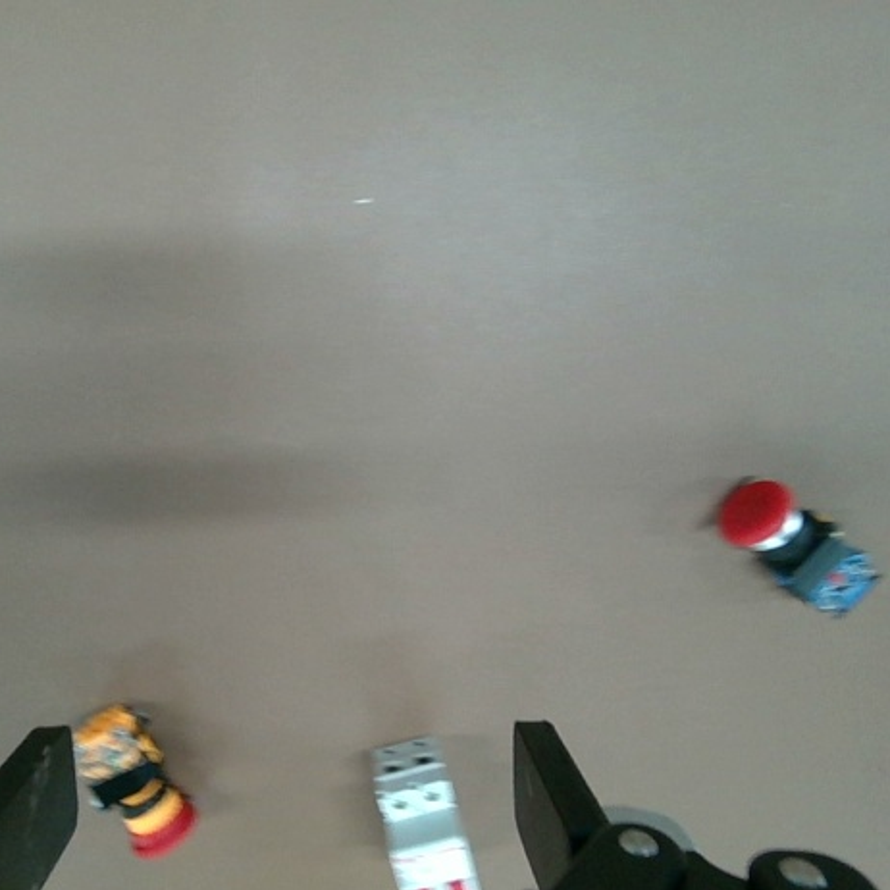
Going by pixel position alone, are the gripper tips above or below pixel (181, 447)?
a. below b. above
a
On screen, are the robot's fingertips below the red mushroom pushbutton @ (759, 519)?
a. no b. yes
b
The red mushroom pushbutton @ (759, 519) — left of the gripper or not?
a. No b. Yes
a
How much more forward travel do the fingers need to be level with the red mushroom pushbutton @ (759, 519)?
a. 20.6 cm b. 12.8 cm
a
